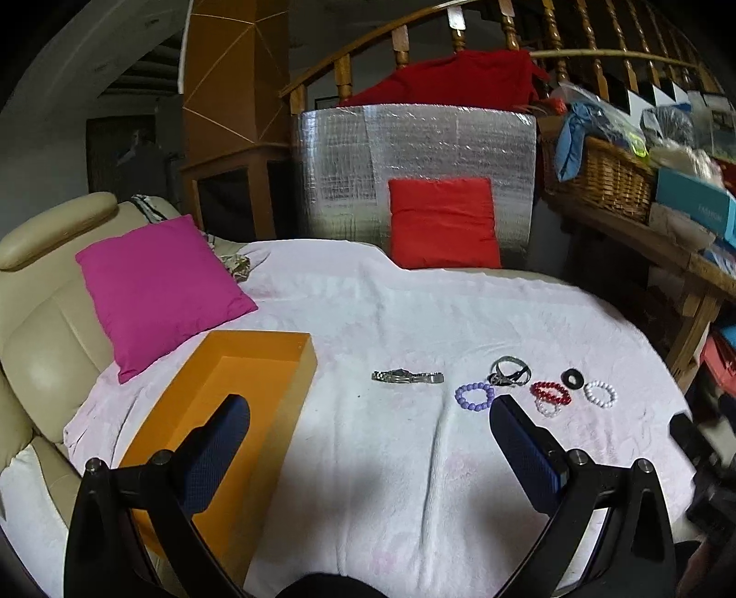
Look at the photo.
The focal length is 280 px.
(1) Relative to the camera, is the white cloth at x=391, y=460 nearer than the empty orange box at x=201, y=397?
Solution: yes
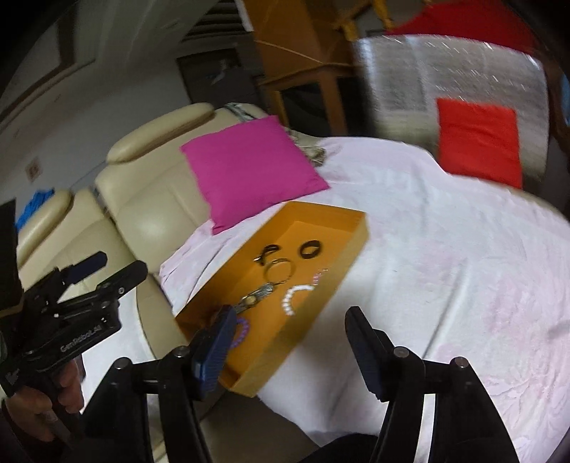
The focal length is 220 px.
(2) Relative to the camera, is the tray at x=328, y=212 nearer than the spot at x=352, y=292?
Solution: no
